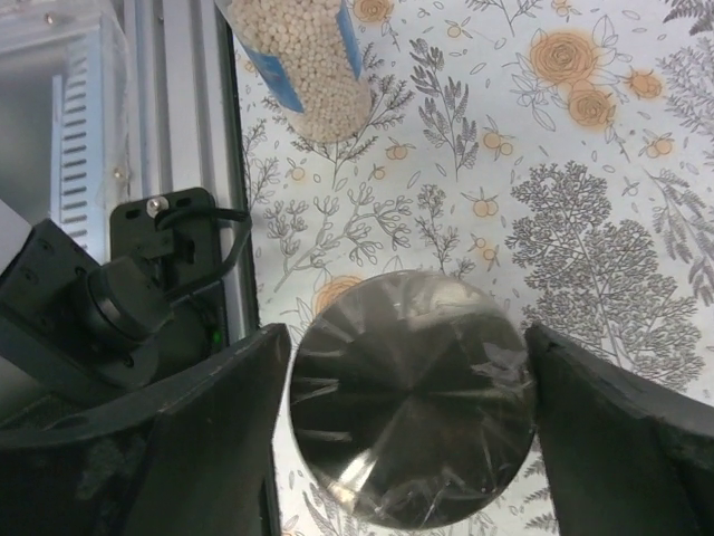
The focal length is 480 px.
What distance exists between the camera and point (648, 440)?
0.223 ft

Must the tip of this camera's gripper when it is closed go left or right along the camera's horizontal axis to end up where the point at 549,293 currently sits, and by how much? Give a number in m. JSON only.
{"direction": "right", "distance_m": 0.099}

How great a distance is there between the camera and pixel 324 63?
25.7 centimetres

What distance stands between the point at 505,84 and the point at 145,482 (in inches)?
12.40

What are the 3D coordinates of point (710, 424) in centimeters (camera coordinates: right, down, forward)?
(5.2, 2.3, 6.6)

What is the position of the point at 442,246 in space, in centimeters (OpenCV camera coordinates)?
(5.3, -1.3, 29.5)

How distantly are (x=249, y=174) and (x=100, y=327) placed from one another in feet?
0.57

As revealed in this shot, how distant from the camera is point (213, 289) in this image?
0.31m

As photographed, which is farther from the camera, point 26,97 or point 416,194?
point 26,97

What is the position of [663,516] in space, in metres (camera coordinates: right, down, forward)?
(0.044, 0.036, 0.064)

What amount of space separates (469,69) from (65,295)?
0.27 metres

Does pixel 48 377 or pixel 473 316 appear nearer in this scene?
pixel 473 316

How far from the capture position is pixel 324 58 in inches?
10.02

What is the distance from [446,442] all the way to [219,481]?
1.98 inches

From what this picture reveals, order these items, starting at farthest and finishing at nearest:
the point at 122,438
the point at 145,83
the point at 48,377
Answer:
1. the point at 145,83
2. the point at 48,377
3. the point at 122,438

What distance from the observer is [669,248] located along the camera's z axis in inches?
10.50

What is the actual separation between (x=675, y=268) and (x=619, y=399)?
230 millimetres

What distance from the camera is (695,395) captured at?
245mm

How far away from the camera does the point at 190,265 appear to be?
31.5cm

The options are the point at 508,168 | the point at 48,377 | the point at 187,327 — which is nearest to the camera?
the point at 48,377

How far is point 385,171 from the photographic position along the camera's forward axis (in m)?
0.32

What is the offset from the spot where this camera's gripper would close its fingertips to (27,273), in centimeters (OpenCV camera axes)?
(-12.6, -1.8, 2.6)

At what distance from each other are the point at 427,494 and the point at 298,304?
0.666ft

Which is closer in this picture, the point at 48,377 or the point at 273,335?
the point at 273,335

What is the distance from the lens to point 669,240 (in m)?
0.27

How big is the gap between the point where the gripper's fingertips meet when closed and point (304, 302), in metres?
0.16

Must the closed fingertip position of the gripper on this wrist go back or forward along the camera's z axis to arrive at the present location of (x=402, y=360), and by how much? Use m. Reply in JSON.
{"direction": "back", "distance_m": 0.030}
